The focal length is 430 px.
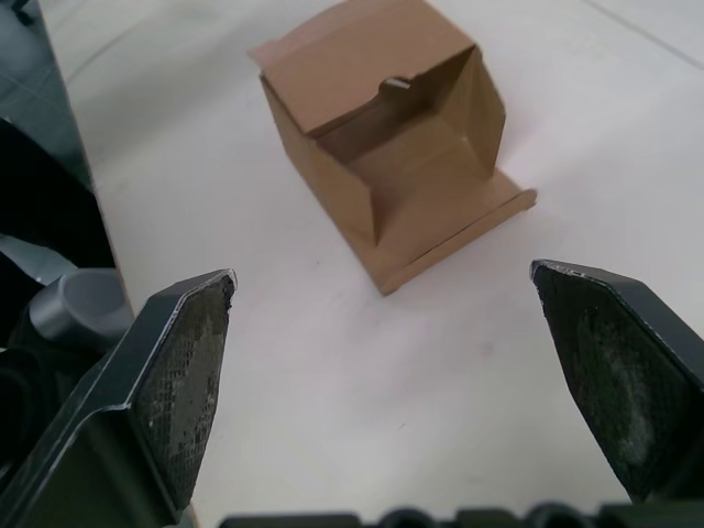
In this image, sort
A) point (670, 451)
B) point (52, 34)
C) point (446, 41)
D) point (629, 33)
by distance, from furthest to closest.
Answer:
point (52, 34) → point (629, 33) → point (446, 41) → point (670, 451)

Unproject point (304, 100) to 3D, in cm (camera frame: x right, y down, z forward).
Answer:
(-2.4, -8.3, 22.6)

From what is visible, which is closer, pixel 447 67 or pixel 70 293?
pixel 447 67

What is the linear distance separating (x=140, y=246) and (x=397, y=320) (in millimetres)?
187

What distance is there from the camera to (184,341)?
72 mm

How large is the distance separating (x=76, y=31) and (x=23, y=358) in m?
0.34

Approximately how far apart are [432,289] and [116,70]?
1.188 ft

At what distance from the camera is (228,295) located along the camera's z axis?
0.328 feet

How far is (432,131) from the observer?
0.28 metres

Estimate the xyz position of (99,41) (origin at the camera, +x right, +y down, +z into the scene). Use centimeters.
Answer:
(-24.9, -21.8, 42.8)

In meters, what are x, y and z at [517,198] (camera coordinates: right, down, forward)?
(0.092, -0.034, 0.237)

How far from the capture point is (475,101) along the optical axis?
24.0 centimetres

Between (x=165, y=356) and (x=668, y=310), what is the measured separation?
7.9 cm

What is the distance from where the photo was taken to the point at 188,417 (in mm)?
72

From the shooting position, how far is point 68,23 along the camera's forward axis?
453 mm

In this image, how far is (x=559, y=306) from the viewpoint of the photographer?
0.09 m

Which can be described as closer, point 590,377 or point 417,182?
point 590,377

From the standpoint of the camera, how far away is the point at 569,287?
8.6 cm

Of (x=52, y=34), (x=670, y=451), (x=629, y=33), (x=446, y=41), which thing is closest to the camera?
(x=670, y=451)

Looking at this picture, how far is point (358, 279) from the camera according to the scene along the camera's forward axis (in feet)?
0.82

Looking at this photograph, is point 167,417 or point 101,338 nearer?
point 167,417

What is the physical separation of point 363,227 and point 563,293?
0.519 feet

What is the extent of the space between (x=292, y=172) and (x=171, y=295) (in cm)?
23.3
